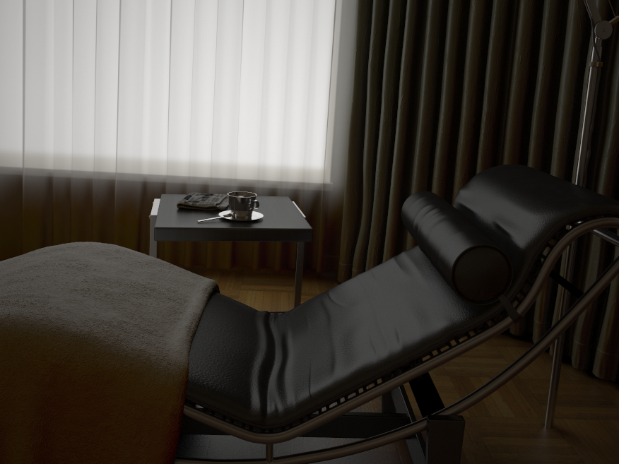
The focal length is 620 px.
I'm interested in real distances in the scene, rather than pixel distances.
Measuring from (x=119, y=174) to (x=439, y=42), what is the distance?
160cm

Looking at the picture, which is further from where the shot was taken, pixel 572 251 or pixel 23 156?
pixel 23 156

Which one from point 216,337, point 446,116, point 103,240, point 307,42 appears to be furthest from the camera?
point 103,240

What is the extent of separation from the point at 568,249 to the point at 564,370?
0.71 meters

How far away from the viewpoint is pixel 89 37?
2845mm

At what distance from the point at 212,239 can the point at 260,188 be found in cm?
106

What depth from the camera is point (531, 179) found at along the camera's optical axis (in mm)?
1514

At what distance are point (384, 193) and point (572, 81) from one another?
3.05ft

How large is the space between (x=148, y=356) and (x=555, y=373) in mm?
1229

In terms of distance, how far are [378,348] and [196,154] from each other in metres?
1.86

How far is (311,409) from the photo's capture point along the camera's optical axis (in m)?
1.32

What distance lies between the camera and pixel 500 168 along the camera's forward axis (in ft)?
5.60

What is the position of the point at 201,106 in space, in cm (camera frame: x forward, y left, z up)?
(294, 51, 60)

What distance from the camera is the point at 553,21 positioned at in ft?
7.26

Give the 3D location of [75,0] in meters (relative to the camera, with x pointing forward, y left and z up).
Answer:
(2.78, 1.06, 1.05)

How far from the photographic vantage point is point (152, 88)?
9.54 feet

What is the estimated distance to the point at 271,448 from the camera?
133cm

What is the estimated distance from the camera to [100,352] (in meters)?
1.26

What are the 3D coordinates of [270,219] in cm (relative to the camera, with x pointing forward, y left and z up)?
(212, 13, 4)

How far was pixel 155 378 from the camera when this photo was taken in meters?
1.27

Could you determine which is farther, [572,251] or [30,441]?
[572,251]

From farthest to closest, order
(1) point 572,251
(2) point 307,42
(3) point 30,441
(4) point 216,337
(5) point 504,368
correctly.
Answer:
(2) point 307,42 > (5) point 504,368 > (1) point 572,251 > (4) point 216,337 > (3) point 30,441

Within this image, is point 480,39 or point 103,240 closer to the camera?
point 480,39
